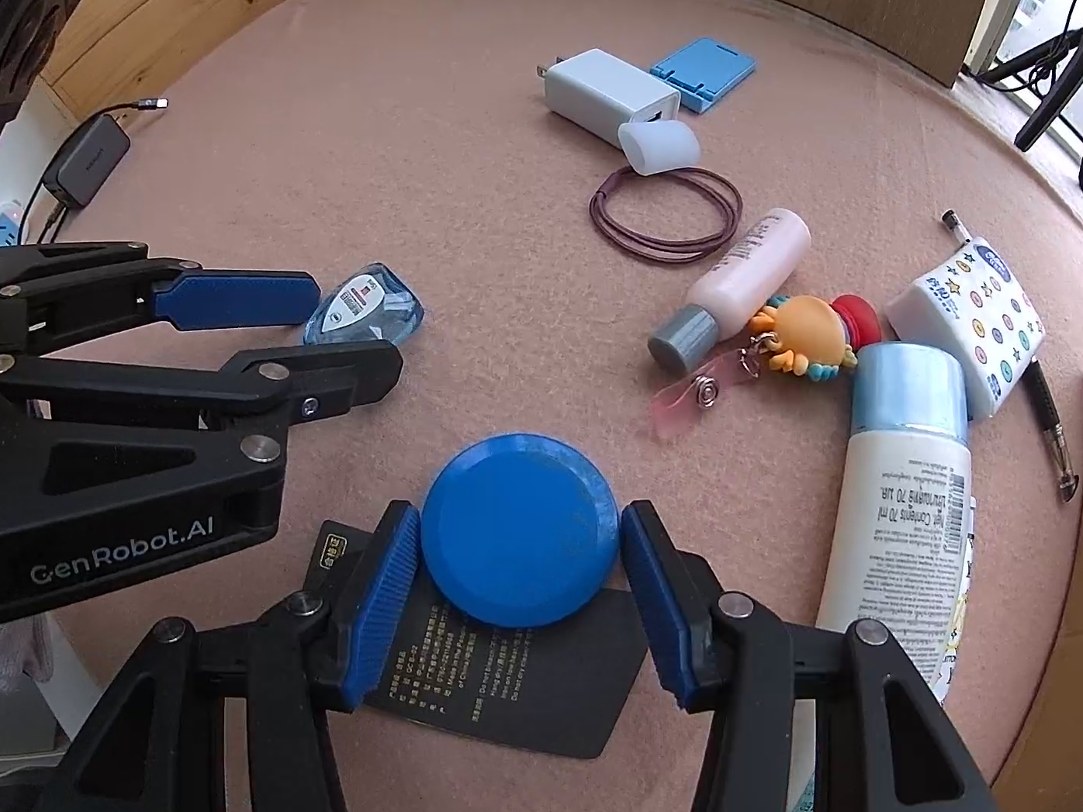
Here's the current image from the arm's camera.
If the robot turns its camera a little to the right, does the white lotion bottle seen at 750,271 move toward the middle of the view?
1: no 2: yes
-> 2
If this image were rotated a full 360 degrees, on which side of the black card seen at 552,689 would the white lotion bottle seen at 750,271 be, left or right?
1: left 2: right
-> 2
